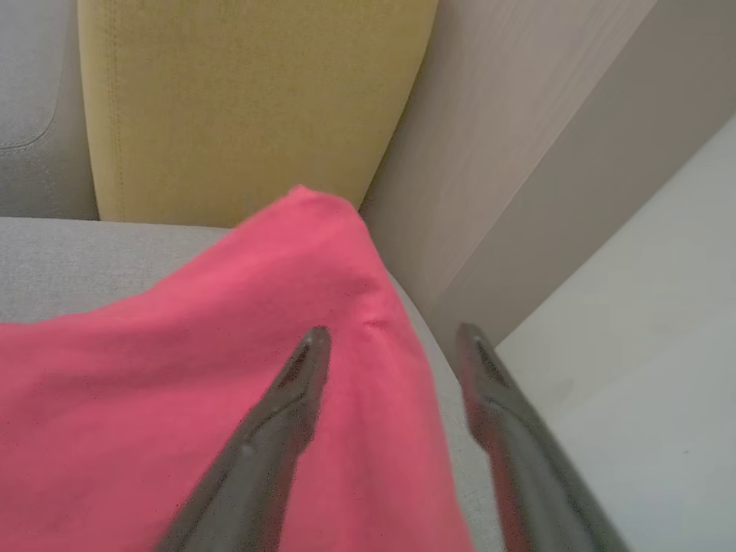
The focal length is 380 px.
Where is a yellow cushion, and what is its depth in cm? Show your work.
Pixel: (245, 93)
Endpoints: (86, 113), (400, 113)
Span in pixels = 400 - 86 = 314 px
Physical span ~ 30.7 cm
Distance = focal length * physical span / span in pixels = 380 * 30.7 / 314 = 37.2 cm
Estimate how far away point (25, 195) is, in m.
0.376
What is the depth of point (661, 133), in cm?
34.3
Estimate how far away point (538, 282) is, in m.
0.495
